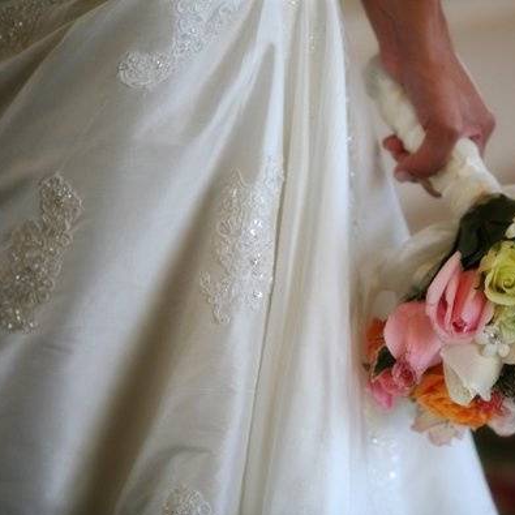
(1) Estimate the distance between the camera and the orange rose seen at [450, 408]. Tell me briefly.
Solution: About 51.5cm from the camera.
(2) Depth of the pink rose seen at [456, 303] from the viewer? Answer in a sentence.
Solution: It's roughly 48.6cm from the lens.
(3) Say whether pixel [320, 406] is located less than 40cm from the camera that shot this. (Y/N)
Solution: N.
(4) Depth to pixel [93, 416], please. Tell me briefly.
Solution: Close to 50.1cm.
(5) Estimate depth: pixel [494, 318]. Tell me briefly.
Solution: 48.4cm from the camera.
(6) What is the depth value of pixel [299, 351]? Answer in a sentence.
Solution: I'd estimate 50.8cm.
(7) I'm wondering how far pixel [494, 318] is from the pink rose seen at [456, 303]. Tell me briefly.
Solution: roughly 2.5cm
